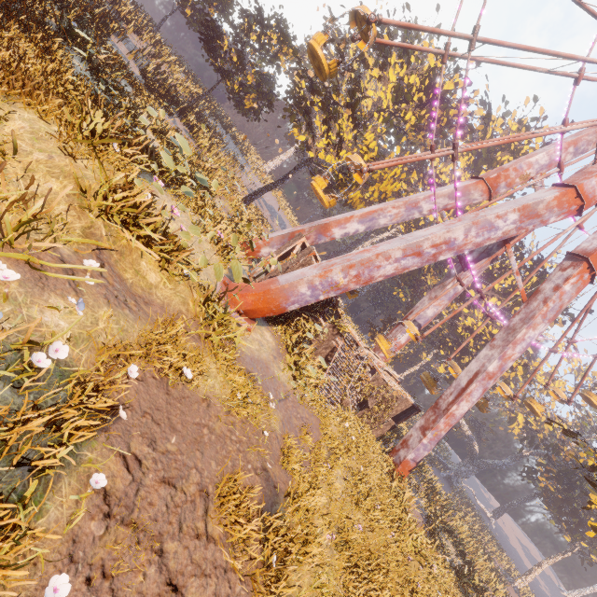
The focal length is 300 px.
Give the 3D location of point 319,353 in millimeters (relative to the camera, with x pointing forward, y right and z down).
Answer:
(17125, 1204, 3131)

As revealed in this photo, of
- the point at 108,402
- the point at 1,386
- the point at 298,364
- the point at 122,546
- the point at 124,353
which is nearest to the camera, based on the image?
the point at 1,386

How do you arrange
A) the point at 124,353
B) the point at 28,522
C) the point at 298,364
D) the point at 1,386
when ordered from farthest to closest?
the point at 298,364 > the point at 124,353 > the point at 1,386 > the point at 28,522

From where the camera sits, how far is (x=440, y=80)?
1489 cm

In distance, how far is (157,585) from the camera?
12.1 feet

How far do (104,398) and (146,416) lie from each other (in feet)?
3.72

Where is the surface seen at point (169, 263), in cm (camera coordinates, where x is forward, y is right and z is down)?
(816, -353, -96)

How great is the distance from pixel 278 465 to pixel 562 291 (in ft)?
56.4

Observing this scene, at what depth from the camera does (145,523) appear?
3953 mm

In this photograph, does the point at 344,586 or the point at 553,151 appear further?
the point at 553,151

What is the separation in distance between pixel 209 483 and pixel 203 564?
3.73 ft

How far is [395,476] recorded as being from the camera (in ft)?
54.7

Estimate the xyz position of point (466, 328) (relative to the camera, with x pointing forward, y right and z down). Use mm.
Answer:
(39438, 22245, 4005)

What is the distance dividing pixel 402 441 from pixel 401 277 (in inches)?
1232

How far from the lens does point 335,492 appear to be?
36.6ft

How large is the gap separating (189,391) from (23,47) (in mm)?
11379

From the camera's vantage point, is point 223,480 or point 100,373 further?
point 223,480

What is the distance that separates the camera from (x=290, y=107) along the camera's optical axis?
27125 mm

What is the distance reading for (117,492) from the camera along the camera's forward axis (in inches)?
150

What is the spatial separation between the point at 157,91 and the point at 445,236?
22.9 meters

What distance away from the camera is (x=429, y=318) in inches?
917

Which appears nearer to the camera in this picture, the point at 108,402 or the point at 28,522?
the point at 28,522

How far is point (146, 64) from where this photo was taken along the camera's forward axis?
79.0 feet
